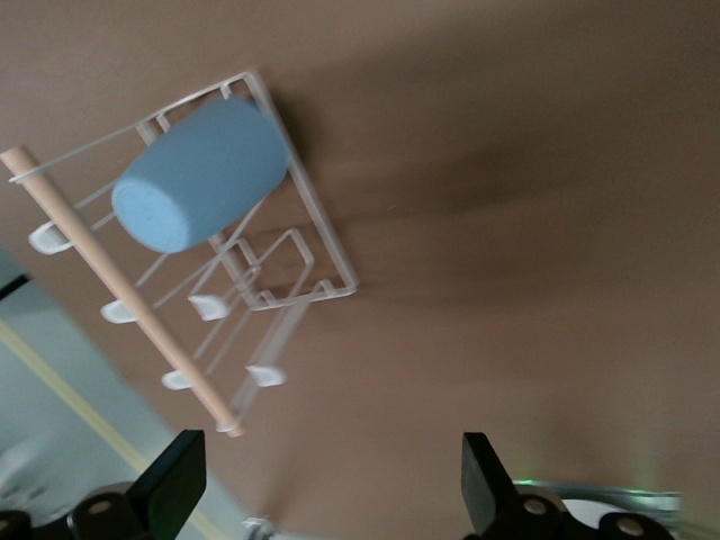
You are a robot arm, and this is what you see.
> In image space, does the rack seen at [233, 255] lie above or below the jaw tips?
Above.
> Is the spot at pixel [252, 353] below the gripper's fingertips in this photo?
No.
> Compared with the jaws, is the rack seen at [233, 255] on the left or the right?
Left.
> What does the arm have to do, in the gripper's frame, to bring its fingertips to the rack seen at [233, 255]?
Left by 0.131 m, up by 0.056 m, forward by 0.313 m.
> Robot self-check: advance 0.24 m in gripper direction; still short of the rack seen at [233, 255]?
Yes.
